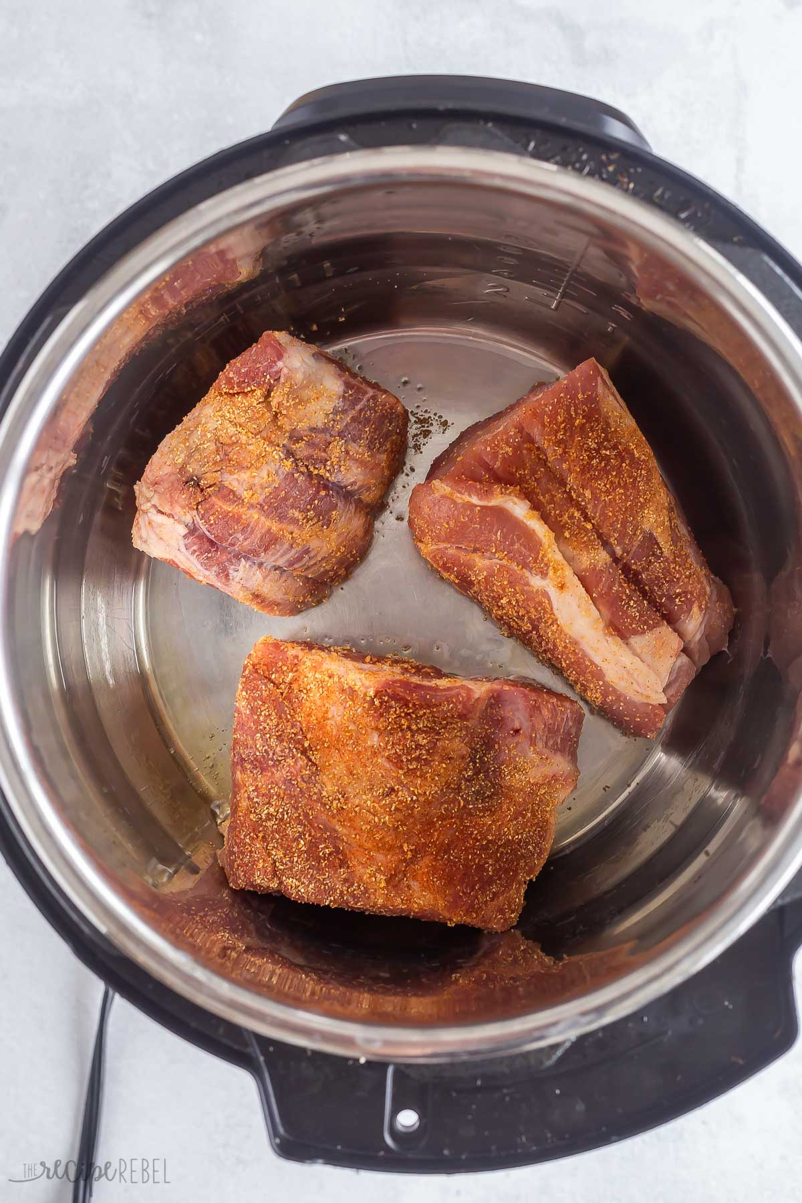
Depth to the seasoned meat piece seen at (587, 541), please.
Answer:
366 millimetres
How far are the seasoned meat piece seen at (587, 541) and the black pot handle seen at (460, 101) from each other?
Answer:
144 millimetres
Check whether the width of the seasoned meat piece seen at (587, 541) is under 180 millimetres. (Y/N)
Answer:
Y
